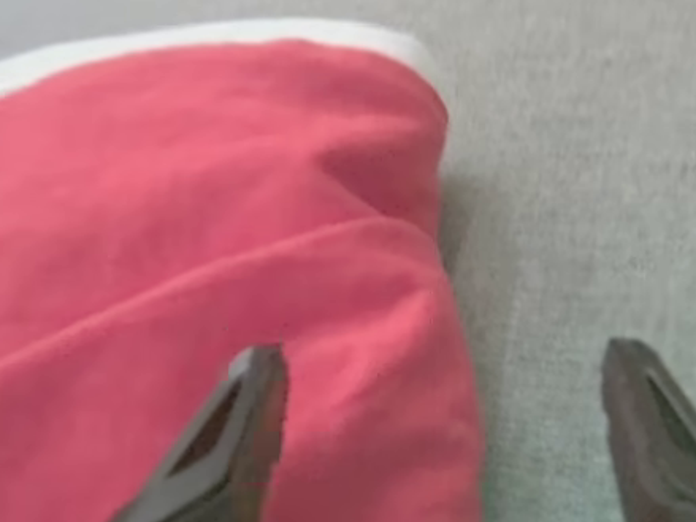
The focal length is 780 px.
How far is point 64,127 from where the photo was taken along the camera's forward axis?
0.501 ft

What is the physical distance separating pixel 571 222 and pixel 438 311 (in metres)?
0.051

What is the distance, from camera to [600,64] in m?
0.190

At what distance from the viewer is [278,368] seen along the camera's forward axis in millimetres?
103

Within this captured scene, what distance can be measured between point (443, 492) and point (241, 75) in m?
0.083

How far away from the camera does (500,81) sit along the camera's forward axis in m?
0.200

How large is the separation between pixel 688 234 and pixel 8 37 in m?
0.331

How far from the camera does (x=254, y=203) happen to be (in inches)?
5.19

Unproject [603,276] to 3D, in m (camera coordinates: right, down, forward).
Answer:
(0.050, 0.003, 0.148)

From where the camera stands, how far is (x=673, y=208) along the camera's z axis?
0.151m

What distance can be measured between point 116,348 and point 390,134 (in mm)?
61

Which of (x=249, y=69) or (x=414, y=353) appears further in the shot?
(x=249, y=69)

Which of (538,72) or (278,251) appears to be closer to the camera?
(278,251)

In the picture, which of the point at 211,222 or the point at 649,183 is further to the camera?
the point at 649,183

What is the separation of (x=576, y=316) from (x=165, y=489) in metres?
0.088

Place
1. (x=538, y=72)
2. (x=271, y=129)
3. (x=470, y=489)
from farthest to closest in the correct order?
(x=538, y=72)
(x=271, y=129)
(x=470, y=489)

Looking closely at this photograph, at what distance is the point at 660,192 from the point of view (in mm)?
155

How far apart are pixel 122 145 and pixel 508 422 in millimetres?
84

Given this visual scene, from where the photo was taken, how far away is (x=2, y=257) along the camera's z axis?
5.35 inches

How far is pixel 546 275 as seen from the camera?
153 mm

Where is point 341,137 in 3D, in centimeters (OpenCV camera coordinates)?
(-0.1, -2.2, 13.9)

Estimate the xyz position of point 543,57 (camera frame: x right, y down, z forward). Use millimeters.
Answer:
(50, -52, 201)

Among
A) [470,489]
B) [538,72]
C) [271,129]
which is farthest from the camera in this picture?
[538,72]
